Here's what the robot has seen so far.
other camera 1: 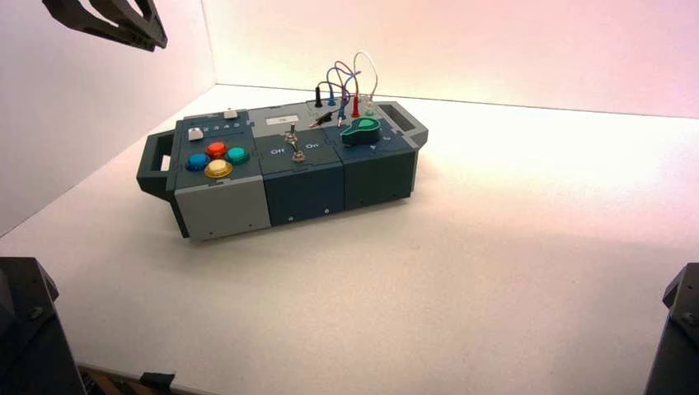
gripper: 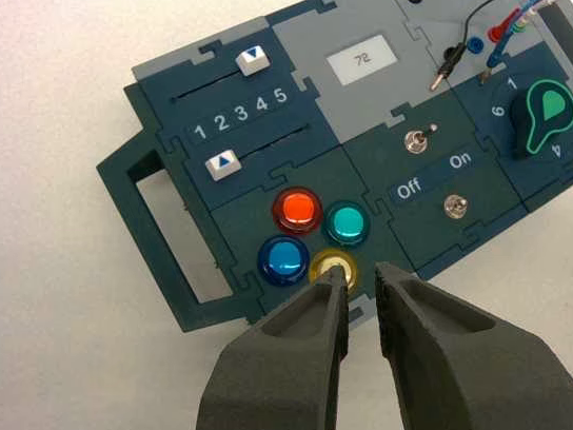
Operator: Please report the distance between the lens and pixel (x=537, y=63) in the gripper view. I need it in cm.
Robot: 34.1
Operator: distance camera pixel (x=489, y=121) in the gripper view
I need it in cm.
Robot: 32.6
